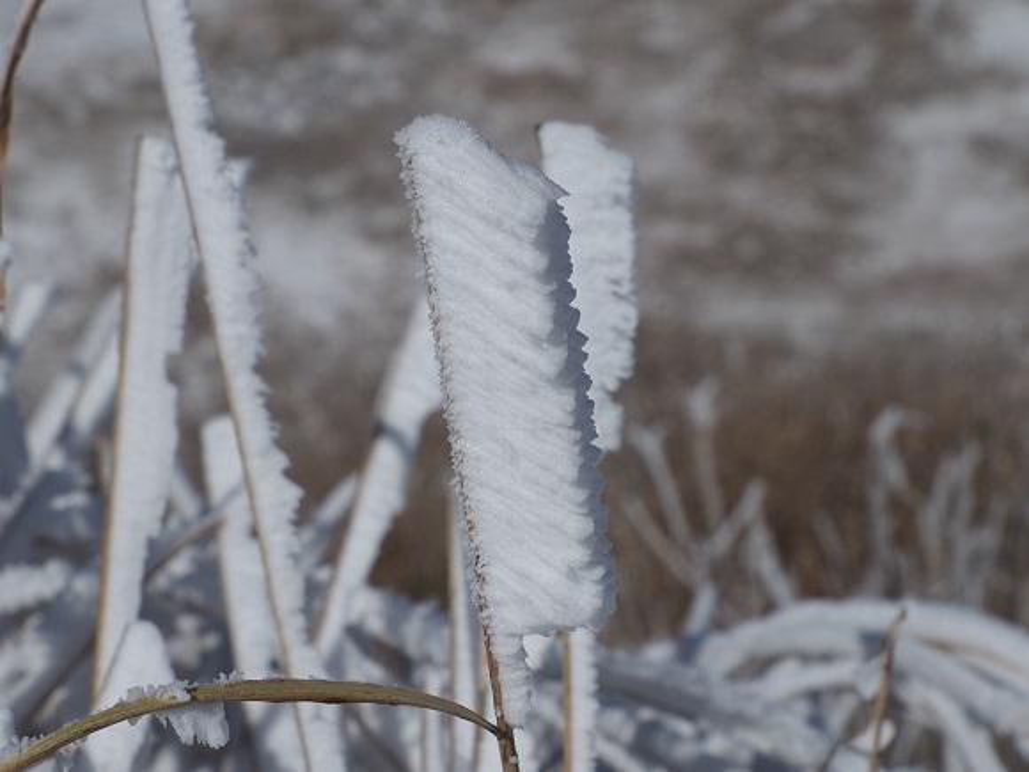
Query: Estimate the distance that separates the white frost crystal located at (513,387) and point (545,423). Give it in centimeters.
Result: 1.1 cm.
Query: Checking: how far is point (513,616) from my camera right now in centimeters?
Result: 43.7 cm.
Query: I'd like the distance from the camera to the white frost crystal located at (513,387). Give it in centimeters.
Result: 42.0 cm.
Query: Distance from camera to point (449,307): does it exceed 80 cm?
Result: No.
Query: camera to point (545,423) distance pls
Give it in centimeters.
Result: 41.8 cm.
Query: Now find how far point (513,616) is from point (449,307). Give it in centimeters.
Result: 7.4 cm.
Query: Point (540,614): more than 20 cm from the lens or not?
Result: Yes.
